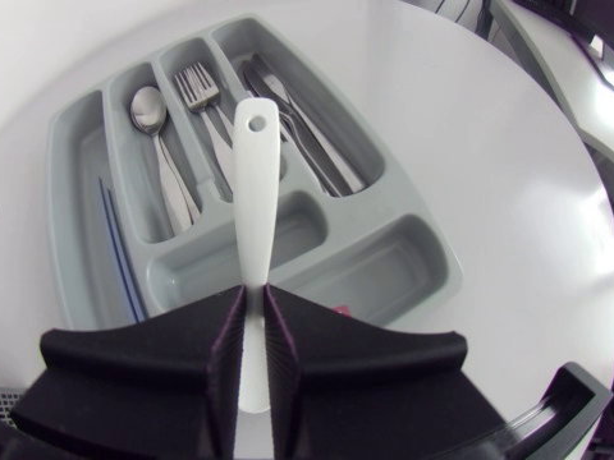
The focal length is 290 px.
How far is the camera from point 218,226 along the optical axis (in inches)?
7.28

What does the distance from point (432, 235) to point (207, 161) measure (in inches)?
7.77

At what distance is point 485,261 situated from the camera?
21.8 centimetres

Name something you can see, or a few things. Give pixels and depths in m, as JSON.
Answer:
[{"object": "spoon", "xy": [149, 109], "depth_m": 0.266}, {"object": "fork", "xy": [196, 87], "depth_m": 0.282}, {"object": "white utensil", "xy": [253, 179], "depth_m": 0.091}]

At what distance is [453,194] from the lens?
0.242m

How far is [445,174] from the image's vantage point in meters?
0.250

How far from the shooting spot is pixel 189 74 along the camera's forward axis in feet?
0.927

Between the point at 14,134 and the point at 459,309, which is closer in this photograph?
the point at 459,309

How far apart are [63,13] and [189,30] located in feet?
0.886

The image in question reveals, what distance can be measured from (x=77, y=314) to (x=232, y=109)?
242mm

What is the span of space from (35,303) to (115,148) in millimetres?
199

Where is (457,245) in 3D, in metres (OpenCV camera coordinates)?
(0.129, 0.015, 0.225)

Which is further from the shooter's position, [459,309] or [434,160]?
[434,160]

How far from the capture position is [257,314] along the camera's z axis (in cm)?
10.4

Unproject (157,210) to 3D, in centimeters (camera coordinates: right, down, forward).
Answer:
(-13.2, -1.7, 23.5)

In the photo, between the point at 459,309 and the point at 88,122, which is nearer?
the point at 459,309

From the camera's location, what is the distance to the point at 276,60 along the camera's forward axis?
280mm

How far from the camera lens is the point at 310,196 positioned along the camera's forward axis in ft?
0.635
